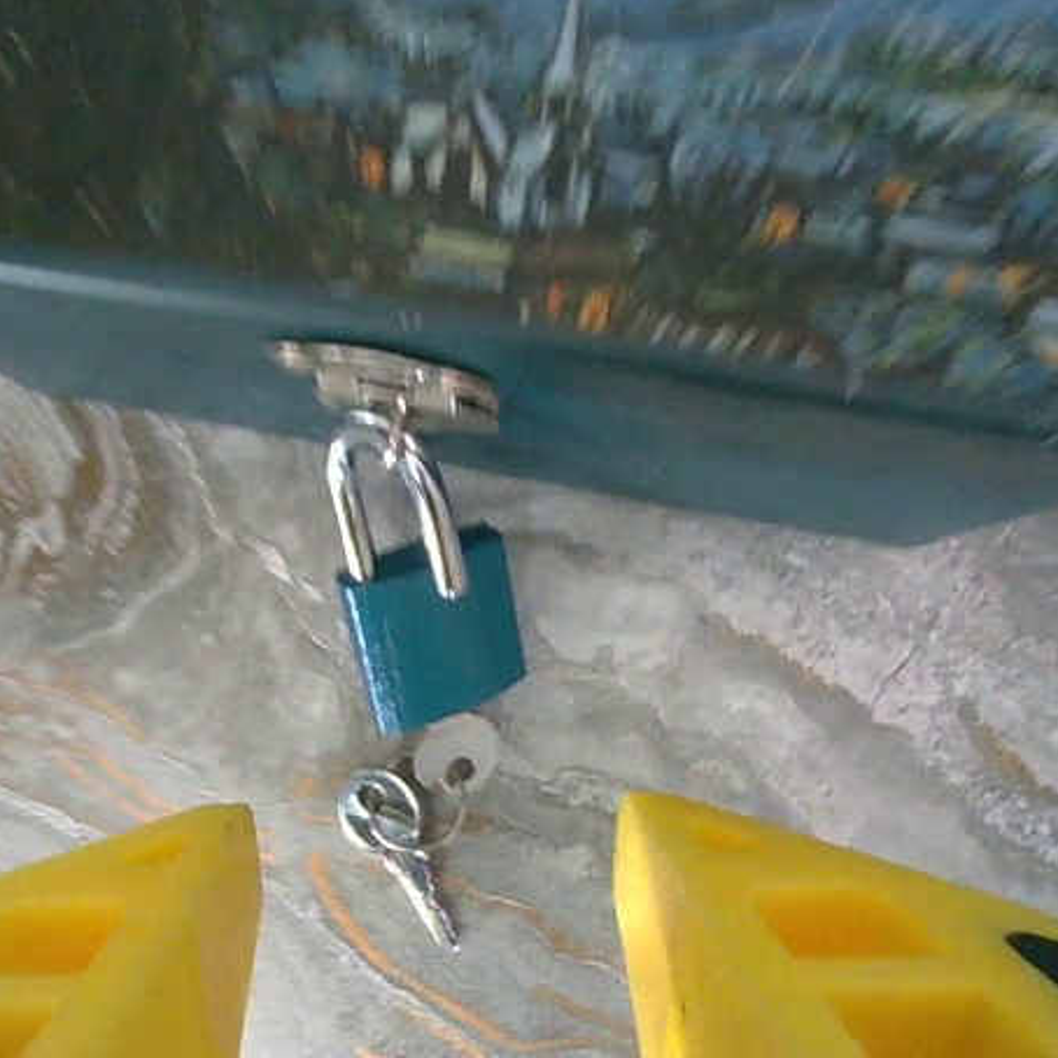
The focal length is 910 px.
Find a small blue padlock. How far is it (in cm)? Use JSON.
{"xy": [427, 639], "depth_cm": 12.7}
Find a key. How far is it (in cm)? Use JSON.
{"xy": [381, 812], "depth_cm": 14.5}
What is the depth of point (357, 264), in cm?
7.9
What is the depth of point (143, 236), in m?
0.082
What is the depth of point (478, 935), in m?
0.140
